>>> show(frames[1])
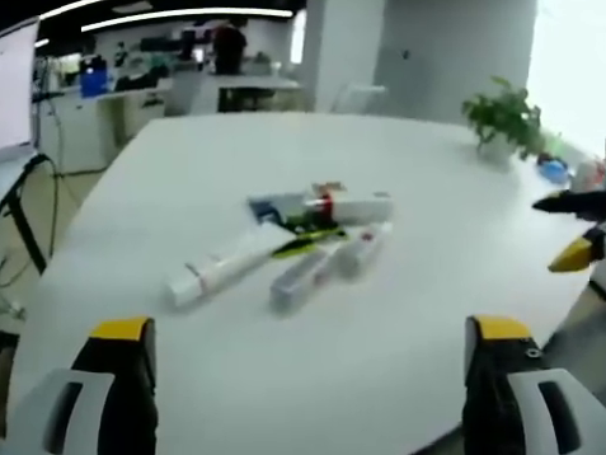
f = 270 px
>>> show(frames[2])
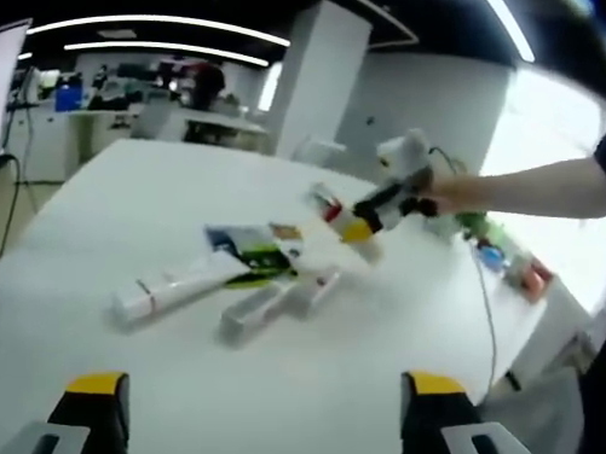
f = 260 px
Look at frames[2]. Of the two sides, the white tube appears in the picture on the left.
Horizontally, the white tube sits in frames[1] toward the left.
